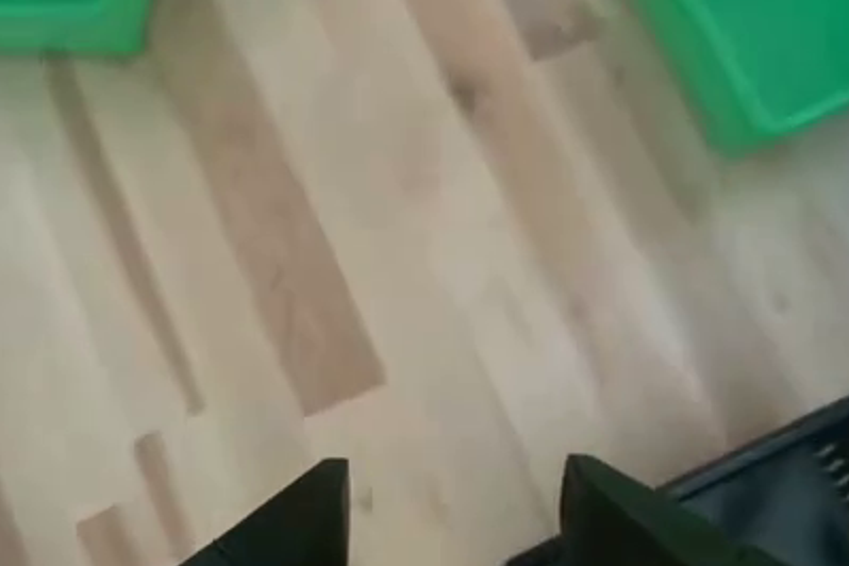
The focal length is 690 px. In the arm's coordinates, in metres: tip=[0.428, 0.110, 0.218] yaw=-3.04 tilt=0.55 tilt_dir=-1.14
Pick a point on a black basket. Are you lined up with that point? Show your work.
Black basket: at (809, 539)
Spot straight below the gripper: (500, 481)
Offset right in the picture ≈ 0.122 m
Offset up in the picture ≈ -0.022 m
Picture right, in the arm's axes = (cos(yaw), sin(yaw)) = (cos(-3.04), sin(-3.04)) = (-0.995, -0.101)
Picture up, in the arm's axes = (-sin(yaw), cos(yaw)) = (0.101, -0.995)
Move = offset right × picture right + offset up × picture up = 0.122 × (-0.995, -0.101) + (-0.022) × (0.101, -0.995) = (-0.124, 0.010) m
New position = tip + move = (0.428, 0.110) + (-0.124, 0.010) = (0.304, 0.120) m
Distance to move = √((-0.124)² + 0.010²) = 0.124 m
Lined up (within 0.02 m)? 0.124 ≥ 0.02, so no
